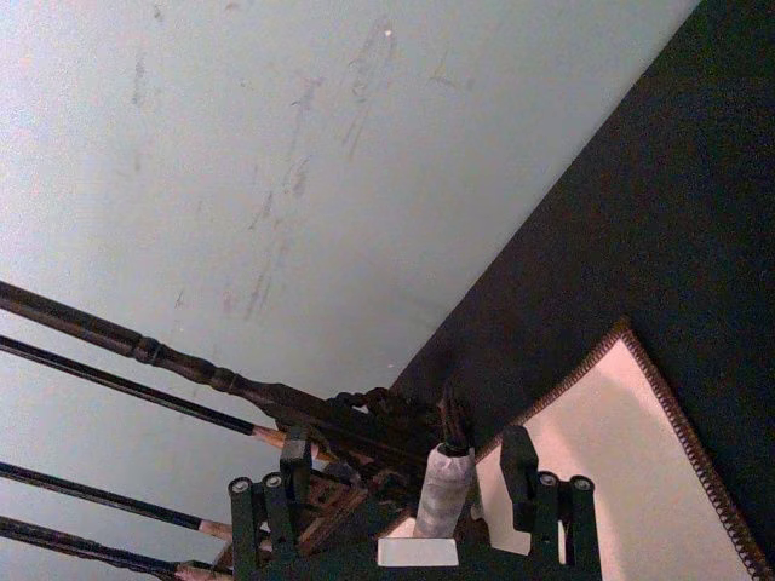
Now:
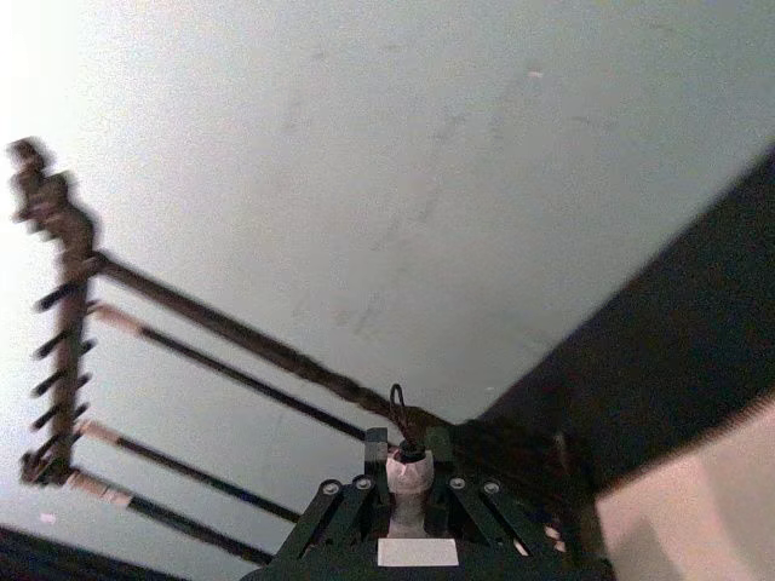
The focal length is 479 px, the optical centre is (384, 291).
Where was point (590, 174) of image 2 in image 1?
[456, 137]
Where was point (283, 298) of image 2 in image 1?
[162, 287]
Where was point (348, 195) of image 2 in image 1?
[212, 171]
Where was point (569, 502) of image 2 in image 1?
hidden
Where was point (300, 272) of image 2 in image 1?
[176, 258]
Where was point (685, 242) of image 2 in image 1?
[552, 201]
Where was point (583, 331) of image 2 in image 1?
[469, 298]
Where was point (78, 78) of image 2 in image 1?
out of view
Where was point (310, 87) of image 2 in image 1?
[152, 52]
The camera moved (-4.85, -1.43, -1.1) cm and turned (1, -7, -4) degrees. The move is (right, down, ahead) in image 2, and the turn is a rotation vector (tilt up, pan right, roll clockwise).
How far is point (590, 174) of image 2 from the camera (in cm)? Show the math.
Same point in image 1: (456, 137)
Lens distortion: small
Without the rotation = (456, 137) rotated by (-1, 7, 4) degrees = (527, 150)
Parallax in x = 527 - 590 = -63 px
Pixels from centre = 527 - 384 = 143 px
Depth = (focal length * move right - pixels from centre * move ahead) / parallax = (479 * (-4.85) - 143 * (-1.1)) / (-63) = (-2323.15 - (-157.3)) / (-63) = -2165.85 / (-63) = 34.4 cm
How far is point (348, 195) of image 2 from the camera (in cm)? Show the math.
Same point in image 1: (212, 171)
Lens distortion: small
Without the rotation = (212, 171) rotated by (-1, 7, 4) degrees = (284, 175)
Parallax in x = 284 - 348 = -64 px
Pixels from centre = 284 - 384 = -100 px
Depth = (focal length * move right - pixels from centre * move ahead) / parallax = (479 * (-4.85) - (-100) * (-1.1)) / (-64) = (-2323.15 - 110) / (-64) = -2433.15 / (-64) = 38.0 cm
